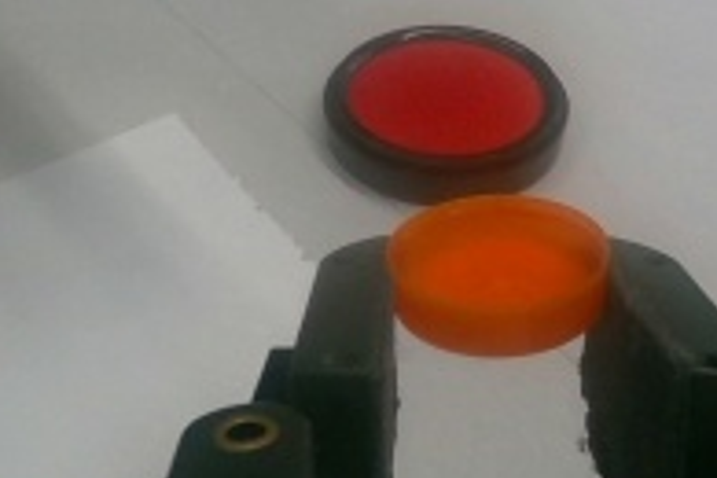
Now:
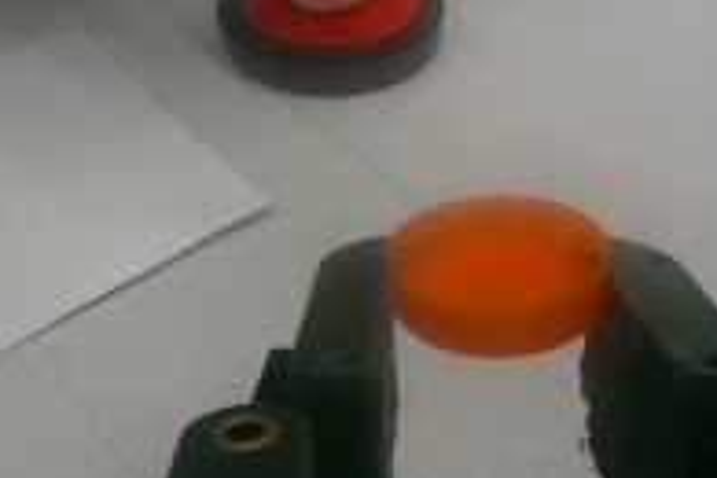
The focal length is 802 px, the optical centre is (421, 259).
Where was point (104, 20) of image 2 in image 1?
[197, 104]
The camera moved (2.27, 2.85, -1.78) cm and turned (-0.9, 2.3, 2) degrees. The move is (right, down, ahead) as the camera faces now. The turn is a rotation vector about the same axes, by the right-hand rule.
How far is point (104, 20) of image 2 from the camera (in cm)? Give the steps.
In image 1: (197, 104)
Lens distortion: small
Corrected for the turn = (197, 104) rotated by (0.9, -2.3, -2) degrees = (156, 98)
Parallax in y = 98 − 20 = 78 px
Pixels from centre = 98 − 259 = -161 px
Depth = (focal length × move down − pixels from centre × move ahead) / parallax = (802 × 2.85 − (-161) × (-1.78)) / 78 = (2285.7 − 286.58) / 78 = 1999.12 / 78 = 25.6 cm
